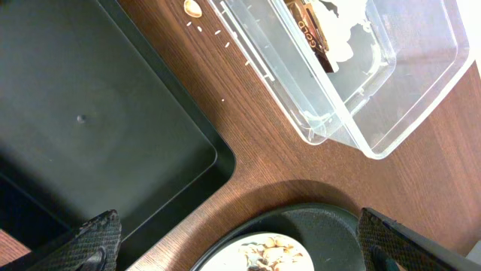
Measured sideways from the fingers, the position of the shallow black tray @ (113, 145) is 5 inches to the left.
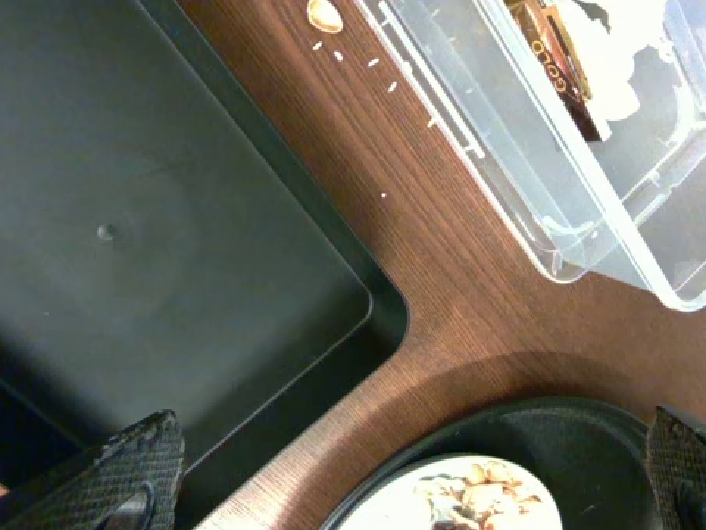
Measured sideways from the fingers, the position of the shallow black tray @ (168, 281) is 5 inches to the left.
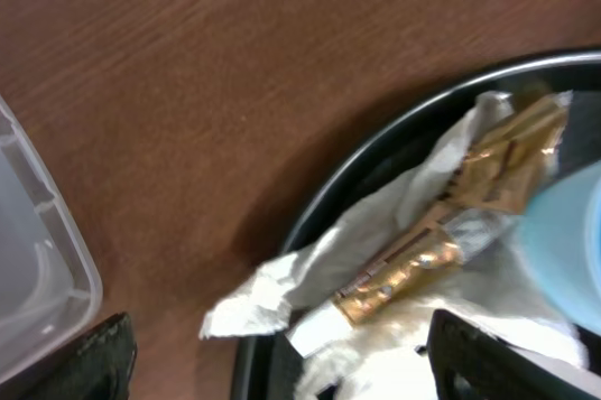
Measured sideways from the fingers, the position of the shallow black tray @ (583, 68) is 6 inches to the right.
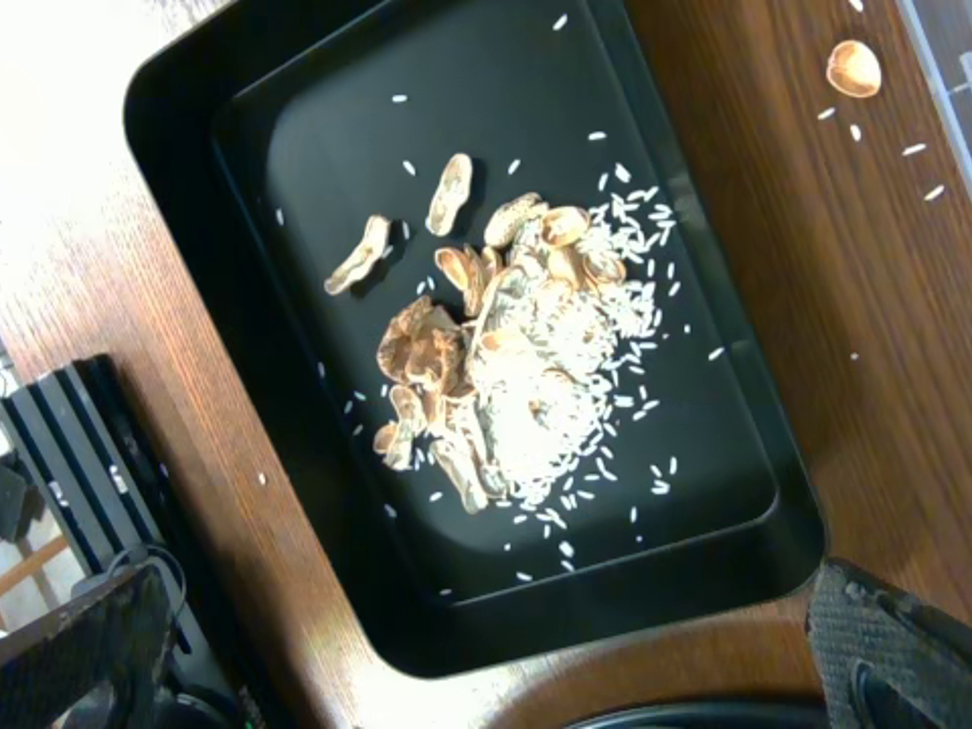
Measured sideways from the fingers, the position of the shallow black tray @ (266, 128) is 4 inches to the left.
